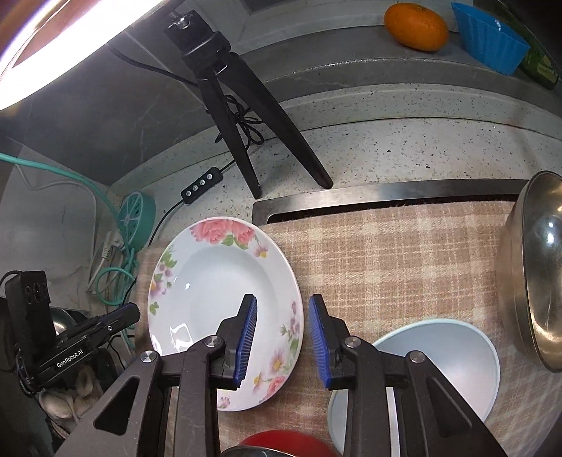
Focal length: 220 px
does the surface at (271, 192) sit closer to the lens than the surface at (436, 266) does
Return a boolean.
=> false
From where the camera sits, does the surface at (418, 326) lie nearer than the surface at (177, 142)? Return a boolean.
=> true
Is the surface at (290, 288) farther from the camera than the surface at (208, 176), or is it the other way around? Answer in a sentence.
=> Depth comparison of the surface at (290, 288) and the surface at (208, 176): the farther is the surface at (208, 176).
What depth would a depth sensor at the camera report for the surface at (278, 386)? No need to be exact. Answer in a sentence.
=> From the lens, the surface at (278, 386) is about 0.13 m away.
